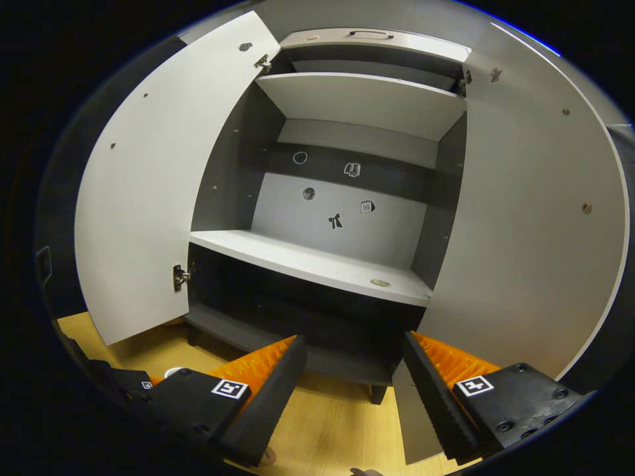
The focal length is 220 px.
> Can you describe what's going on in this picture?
A white and dark grey cabinet stands on a wood-toned floor with its two doors wide open, showing mostly empty shelves and a few small stickers on the back panel. Two dark gripper fingers with orange parts and square black-and-white markers reach in from the bottom of the view.
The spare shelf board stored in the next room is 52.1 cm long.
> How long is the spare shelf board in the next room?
The spare shelf board is 52.1 cm long.
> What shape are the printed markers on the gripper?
Square
> Where along the depth axis is the small round disc @ [380, 283], counting from the camera?
33.3 cm
> Is point [379, 234] nearer than 100 cm to the camera or not? Answer yes or no.
yes
